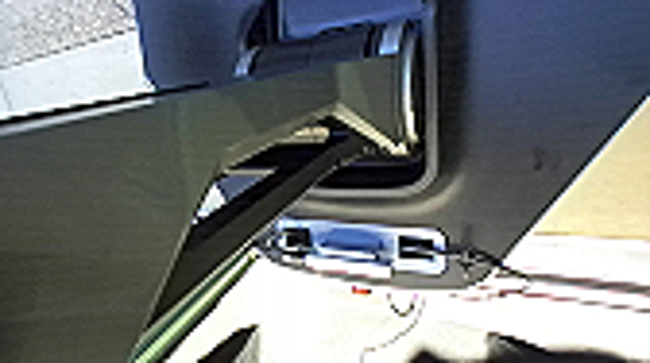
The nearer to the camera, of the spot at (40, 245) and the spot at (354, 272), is the spot at (40, 245).
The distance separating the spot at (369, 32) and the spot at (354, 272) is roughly 11 inches.
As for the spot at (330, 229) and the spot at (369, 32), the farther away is the spot at (330, 229).
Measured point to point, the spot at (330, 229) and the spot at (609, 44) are 13 inches apart.
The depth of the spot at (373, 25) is 13 inches.
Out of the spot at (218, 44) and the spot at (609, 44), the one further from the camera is the spot at (218, 44).
